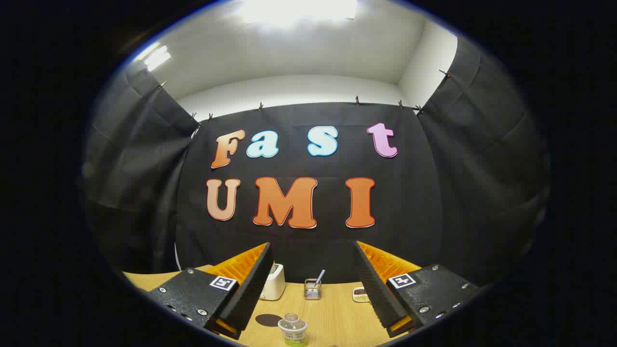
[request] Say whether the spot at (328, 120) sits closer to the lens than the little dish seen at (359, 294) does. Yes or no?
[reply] no
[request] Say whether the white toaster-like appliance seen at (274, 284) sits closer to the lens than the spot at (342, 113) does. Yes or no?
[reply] yes
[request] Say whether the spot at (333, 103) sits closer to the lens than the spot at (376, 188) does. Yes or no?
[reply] no
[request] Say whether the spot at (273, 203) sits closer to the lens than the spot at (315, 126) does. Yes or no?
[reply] yes
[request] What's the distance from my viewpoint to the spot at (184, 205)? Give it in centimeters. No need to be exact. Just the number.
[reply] 91
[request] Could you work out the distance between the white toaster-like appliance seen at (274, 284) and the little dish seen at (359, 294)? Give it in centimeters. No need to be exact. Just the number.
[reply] 38
